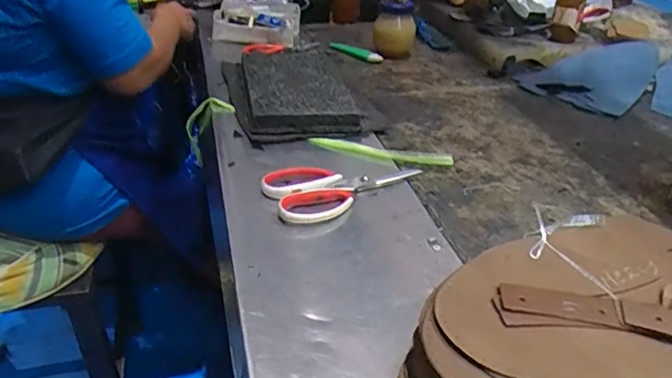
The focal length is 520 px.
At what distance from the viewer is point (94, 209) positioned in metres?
0.831

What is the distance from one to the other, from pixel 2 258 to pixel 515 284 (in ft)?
2.622

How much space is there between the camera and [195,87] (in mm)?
1238

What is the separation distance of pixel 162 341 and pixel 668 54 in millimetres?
1387

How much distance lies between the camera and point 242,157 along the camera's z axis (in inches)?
28.49

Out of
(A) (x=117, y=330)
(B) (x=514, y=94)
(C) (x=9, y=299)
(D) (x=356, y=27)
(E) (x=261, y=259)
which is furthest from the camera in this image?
(A) (x=117, y=330)

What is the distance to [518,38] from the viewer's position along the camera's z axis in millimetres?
1193

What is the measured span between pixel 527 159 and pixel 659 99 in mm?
425

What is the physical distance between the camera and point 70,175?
2.481 feet

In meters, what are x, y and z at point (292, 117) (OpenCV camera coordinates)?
(-0.064, -0.106, 0.767)

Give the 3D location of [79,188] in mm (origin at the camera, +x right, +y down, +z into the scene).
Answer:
(-385, -1, 785)

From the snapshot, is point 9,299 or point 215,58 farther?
point 215,58

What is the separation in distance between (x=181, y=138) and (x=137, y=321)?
26.33 inches

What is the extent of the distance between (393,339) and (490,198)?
293 millimetres

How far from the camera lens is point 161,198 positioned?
1037 mm

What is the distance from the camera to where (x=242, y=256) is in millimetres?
529

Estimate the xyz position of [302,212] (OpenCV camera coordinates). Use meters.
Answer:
(-0.040, 0.028, 0.614)

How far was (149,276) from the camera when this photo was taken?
1427mm

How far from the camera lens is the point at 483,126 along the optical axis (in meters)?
0.863

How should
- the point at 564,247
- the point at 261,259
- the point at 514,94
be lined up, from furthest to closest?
1. the point at 514,94
2. the point at 261,259
3. the point at 564,247

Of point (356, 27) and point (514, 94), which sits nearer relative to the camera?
point (514, 94)

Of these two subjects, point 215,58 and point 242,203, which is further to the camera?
point 215,58

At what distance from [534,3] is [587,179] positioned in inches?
24.65
